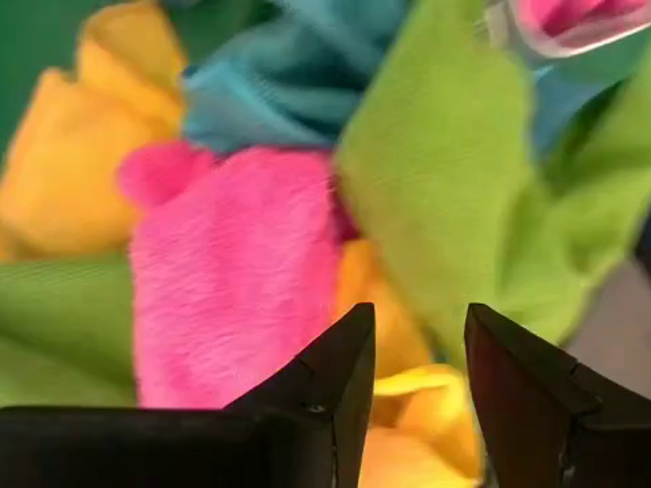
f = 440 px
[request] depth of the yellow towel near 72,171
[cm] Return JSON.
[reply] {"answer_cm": 21.3}
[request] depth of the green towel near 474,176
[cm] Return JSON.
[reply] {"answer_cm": 15.3}
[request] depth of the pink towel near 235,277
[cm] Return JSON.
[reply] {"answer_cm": 18.1}
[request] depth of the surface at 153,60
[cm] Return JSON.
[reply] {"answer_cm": 21.6}
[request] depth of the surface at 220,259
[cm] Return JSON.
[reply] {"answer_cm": 18.1}
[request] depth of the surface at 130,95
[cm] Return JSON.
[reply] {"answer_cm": 21.5}
